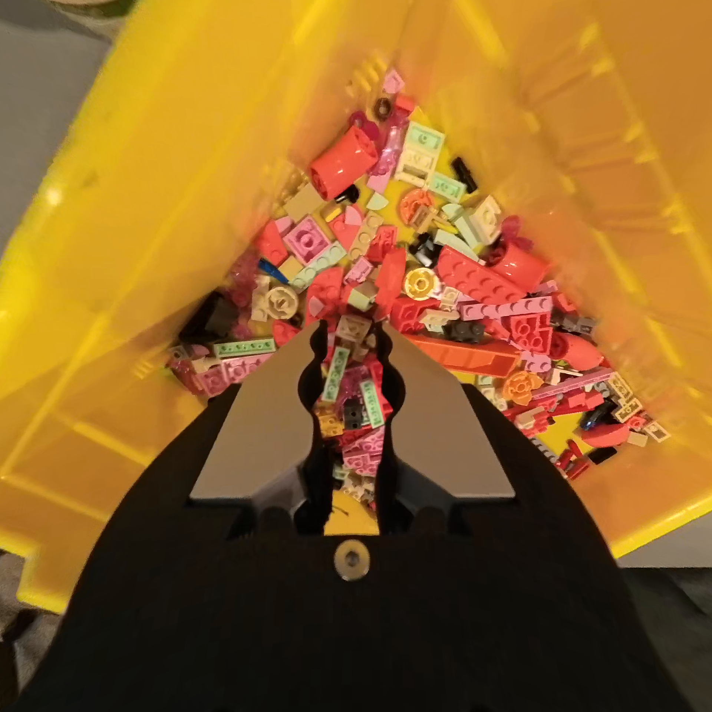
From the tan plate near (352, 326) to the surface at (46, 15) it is 6.4 in.
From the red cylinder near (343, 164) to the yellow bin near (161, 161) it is 3.3 in.
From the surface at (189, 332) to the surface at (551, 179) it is 6.5 in.
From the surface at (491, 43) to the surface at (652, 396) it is 7.4 in.
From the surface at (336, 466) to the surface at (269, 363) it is 4.8 in.
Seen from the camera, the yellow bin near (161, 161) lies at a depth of 2.2 in.
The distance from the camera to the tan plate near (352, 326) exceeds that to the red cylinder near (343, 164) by 1.3 in.
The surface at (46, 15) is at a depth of 4.3 in.
